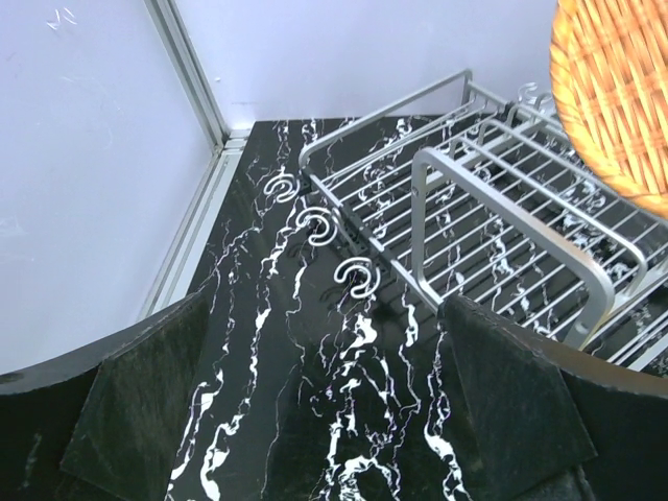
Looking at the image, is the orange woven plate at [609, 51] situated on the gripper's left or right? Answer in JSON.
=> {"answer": "right"}
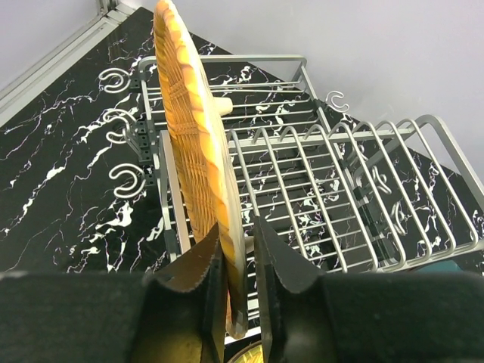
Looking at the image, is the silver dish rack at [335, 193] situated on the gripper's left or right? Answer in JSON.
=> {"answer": "right"}
